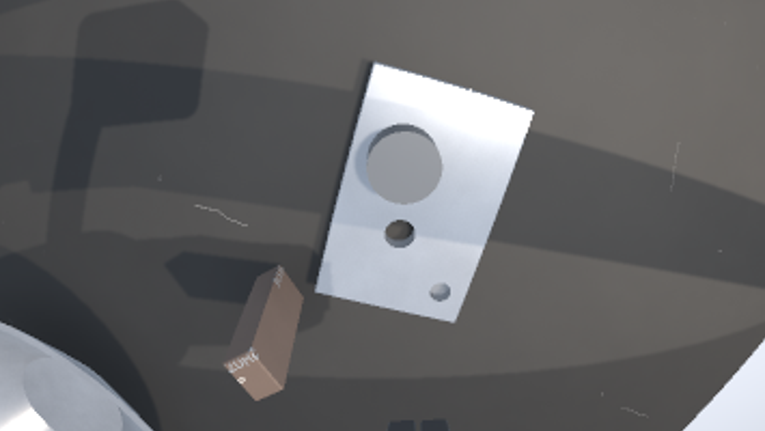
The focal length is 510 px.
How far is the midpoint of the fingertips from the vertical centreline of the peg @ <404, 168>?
2.6 centimetres
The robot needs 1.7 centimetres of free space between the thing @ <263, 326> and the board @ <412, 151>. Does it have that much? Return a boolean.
false
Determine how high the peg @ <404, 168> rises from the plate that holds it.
1.8 centimetres
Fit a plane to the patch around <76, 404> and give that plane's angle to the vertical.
90 deg
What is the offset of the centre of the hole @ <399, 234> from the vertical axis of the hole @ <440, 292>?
4.0 centimetres
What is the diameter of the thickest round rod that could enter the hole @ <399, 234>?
1.5 centimetres
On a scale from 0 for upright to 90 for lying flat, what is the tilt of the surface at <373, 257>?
90 deg
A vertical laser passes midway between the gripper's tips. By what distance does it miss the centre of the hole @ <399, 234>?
1.3 centimetres
